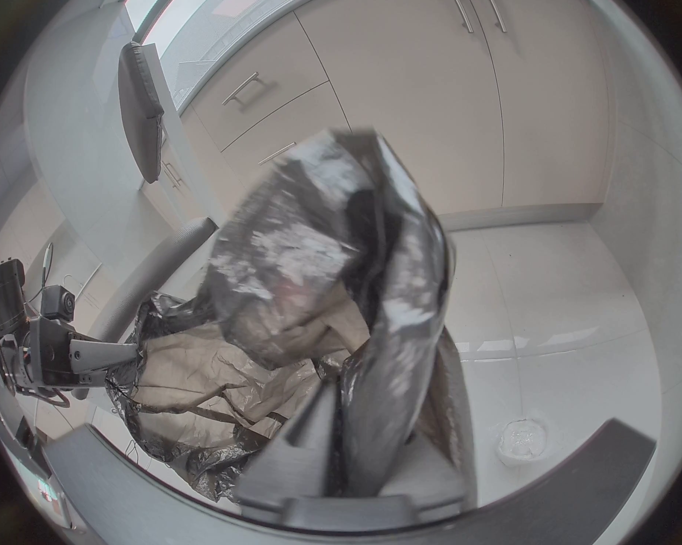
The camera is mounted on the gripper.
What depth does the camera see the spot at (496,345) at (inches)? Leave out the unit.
13.2

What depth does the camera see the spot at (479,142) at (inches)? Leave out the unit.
13.9

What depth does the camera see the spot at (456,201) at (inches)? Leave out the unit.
19.3

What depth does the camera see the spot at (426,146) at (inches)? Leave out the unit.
16.1

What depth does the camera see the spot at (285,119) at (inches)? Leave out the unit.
17.2

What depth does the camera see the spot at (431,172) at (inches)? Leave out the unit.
17.9

